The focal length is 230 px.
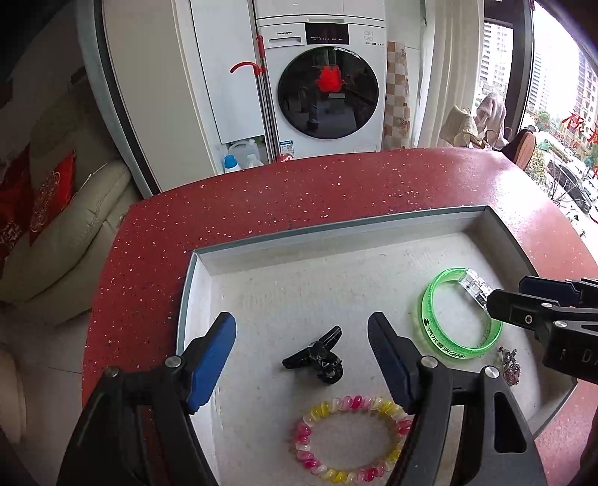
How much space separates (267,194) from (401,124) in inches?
48.70

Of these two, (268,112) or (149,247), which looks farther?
(268,112)

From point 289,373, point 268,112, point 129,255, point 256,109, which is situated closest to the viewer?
point 289,373

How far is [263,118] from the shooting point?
787mm

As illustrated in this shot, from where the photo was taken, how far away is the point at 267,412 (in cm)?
12.4

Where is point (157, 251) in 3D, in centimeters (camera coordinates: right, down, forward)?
(-16.7, -0.6, 22.9)

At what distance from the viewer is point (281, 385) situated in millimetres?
135

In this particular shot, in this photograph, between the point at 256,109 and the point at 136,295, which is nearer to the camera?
the point at 136,295

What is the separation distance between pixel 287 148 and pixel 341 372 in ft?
3.740

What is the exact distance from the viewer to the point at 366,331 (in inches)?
6.03

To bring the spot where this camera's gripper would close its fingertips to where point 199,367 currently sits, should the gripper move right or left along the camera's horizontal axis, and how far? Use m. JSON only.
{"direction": "left", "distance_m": 0.037}

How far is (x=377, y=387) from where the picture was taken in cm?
12.7

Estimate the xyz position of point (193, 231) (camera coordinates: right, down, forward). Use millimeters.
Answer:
(-124, -28, 243)

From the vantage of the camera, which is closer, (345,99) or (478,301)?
(478,301)

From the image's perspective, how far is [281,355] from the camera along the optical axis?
0.148 meters

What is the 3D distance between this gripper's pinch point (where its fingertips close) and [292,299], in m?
0.045

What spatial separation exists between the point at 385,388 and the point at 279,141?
3.428 ft

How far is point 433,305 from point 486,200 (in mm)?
212

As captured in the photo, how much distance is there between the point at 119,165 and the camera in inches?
26.02

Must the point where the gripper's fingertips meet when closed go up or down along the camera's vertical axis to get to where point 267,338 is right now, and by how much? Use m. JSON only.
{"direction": "down", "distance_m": 0.024}

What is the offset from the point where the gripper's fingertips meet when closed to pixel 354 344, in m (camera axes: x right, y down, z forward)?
(0.037, 0.026, 0.018)

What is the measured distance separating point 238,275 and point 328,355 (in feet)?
0.343

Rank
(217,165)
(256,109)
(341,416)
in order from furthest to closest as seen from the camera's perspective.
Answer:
(256,109) > (217,165) > (341,416)

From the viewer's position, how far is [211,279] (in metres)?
0.192

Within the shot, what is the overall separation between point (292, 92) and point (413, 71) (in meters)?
0.751

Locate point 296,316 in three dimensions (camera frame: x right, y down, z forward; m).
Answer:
(-0.004, 0.045, 0.167)

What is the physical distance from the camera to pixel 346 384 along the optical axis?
13.1cm
